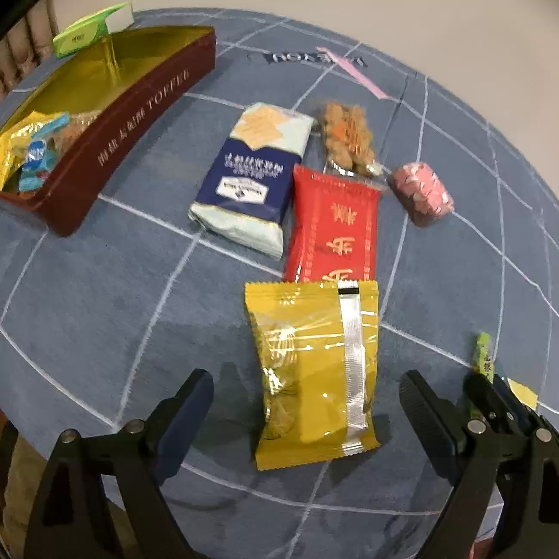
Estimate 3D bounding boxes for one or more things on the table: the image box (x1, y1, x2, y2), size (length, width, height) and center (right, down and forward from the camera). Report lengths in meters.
1. blue white snack packet: [188, 103, 313, 258]; [0.118, 0.056, 0.017]; [-0.015, -0.075, 0.165] m

